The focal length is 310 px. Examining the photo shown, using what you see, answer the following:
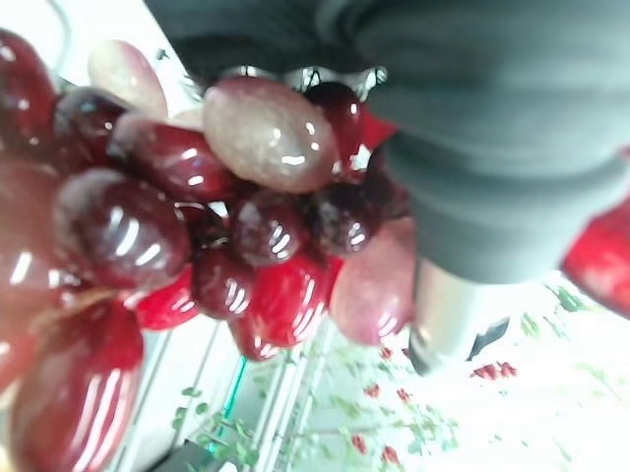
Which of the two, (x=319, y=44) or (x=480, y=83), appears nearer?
(x=480, y=83)

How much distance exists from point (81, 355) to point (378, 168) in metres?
0.09

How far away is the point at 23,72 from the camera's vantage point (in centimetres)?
9.8

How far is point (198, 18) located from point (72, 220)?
0.177ft

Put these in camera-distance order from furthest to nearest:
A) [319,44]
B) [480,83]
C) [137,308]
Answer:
[137,308] > [319,44] > [480,83]

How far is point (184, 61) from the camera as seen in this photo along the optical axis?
0.08 metres

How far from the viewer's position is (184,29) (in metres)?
0.07

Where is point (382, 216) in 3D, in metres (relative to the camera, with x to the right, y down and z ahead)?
(0.019, -0.011, 0.095)

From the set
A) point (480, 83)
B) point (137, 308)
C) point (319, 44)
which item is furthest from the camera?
point (137, 308)

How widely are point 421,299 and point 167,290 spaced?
78mm

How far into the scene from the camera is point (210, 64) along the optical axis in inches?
3.11

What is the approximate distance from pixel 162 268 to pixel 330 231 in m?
0.05

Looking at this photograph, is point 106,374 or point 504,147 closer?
point 504,147

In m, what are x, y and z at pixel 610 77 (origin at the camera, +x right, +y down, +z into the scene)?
(0.038, -0.023, 0.040)

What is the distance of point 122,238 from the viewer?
7.4cm

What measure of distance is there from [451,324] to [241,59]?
0.09 m

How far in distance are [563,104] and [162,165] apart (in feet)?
0.28

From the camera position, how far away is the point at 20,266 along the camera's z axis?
0.08m

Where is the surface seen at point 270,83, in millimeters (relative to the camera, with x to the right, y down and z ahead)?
(-14, -46, 84)

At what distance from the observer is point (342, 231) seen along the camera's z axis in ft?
0.29

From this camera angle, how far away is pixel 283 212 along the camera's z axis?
0.09m

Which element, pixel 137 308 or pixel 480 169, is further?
pixel 137 308

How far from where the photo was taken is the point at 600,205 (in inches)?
2.04
